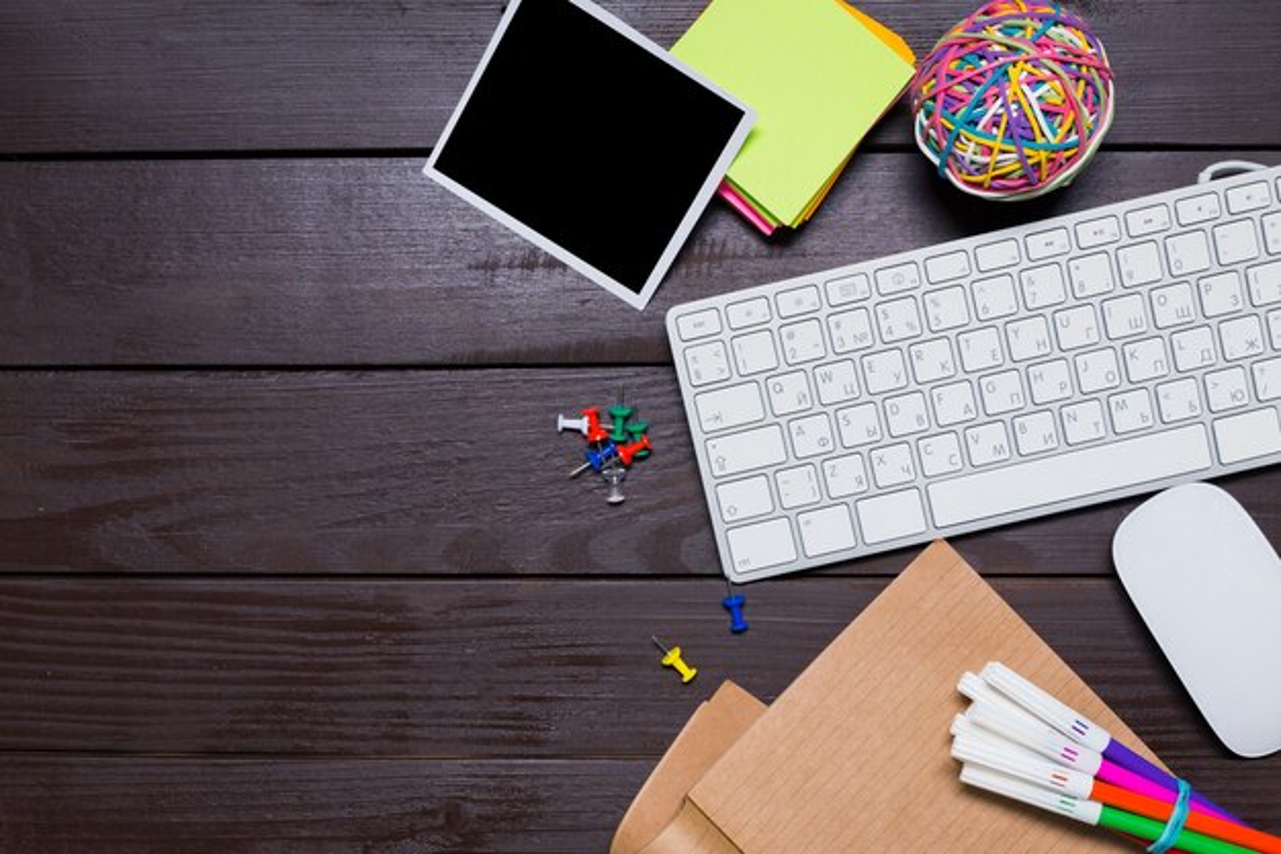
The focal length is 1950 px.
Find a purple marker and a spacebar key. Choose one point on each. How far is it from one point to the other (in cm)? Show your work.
Purple marker: at (1085, 732), depth: about 74.1 cm
Spacebar key: at (1069, 476), depth: about 76.8 cm
Gap across the image: about 9.7 cm
Depth gap = 76.8 - 74.1 = 2.7 cm
Distance = sqrt(gap across the image^2 + depth gap^2) = sqrt(9.7^2 + 2.7^2) = 10.1 cm
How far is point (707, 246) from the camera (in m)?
0.793
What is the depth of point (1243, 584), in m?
0.760
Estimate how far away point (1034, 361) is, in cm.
76.9
